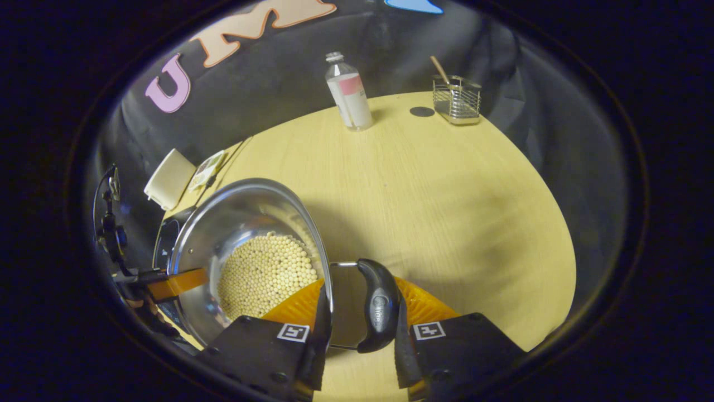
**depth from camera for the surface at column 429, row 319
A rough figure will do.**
73 mm.

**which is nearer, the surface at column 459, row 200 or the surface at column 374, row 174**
The surface at column 459, row 200.

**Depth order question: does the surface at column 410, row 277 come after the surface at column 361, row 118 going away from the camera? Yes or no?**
No.

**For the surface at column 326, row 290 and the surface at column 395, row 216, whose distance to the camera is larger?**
The surface at column 395, row 216.

